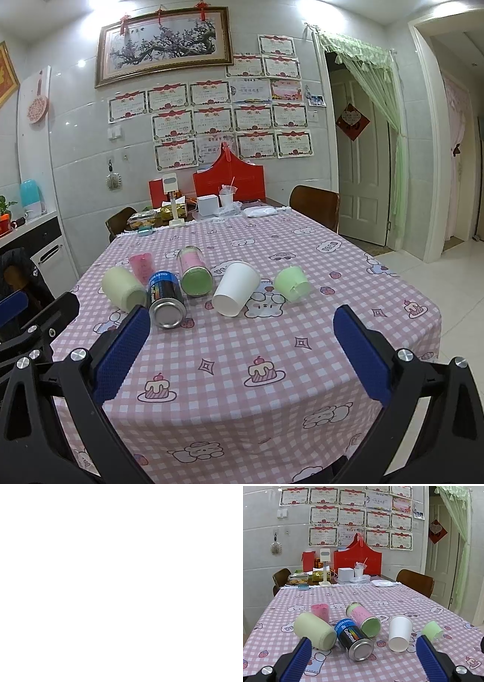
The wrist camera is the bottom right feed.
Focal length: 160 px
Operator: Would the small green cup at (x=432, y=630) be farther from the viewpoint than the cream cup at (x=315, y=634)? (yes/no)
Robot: Yes
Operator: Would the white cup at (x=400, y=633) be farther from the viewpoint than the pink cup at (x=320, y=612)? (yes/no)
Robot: No
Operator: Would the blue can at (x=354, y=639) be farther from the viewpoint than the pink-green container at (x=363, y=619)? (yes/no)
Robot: No
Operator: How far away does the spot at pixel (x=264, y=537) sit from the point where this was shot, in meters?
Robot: Relative to the camera, the spot at pixel (x=264, y=537) sits at a depth of 1.209 meters.
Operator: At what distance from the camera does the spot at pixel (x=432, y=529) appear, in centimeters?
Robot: Looking through the camera, the spot at pixel (x=432, y=529) is about 238.0 centimeters away.
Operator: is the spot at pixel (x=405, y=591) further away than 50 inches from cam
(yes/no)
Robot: No
